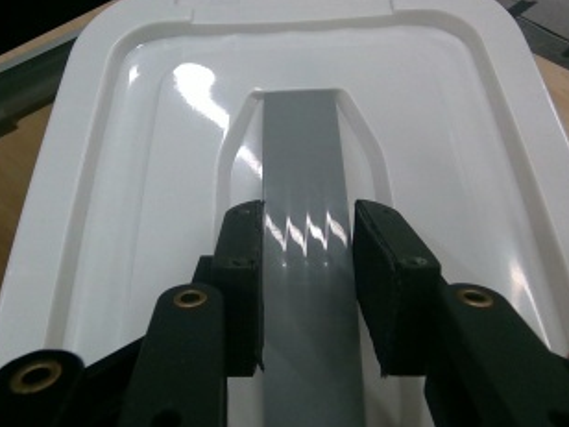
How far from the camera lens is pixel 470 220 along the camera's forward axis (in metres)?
0.101

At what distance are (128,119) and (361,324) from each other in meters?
0.092

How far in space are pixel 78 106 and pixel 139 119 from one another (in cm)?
1.8

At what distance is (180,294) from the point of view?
6.6cm

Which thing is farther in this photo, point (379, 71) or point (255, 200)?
point (379, 71)

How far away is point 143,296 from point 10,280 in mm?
31

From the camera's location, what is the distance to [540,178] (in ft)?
0.326

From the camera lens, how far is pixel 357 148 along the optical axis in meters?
0.112

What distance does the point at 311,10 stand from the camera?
139 mm

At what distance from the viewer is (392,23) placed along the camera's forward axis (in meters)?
0.141

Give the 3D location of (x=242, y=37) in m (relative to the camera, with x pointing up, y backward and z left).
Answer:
(0.062, -0.141, 0.015)

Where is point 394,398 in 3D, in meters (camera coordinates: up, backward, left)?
(-0.039, -0.086, -0.023)

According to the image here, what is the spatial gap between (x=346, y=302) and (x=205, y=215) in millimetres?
40

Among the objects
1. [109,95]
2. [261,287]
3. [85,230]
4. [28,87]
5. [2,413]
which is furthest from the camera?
[28,87]

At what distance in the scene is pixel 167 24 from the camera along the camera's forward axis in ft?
0.464

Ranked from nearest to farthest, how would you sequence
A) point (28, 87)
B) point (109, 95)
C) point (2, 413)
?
point (2, 413), point (109, 95), point (28, 87)

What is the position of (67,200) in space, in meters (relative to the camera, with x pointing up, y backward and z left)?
(0.003, -0.100, 0.055)

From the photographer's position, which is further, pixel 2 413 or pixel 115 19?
pixel 115 19

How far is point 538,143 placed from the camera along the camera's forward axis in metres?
0.104

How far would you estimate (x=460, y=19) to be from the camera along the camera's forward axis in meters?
0.134

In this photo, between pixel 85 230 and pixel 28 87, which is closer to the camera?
pixel 85 230

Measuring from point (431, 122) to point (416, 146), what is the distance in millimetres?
11

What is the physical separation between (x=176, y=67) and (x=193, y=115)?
0.088 feet
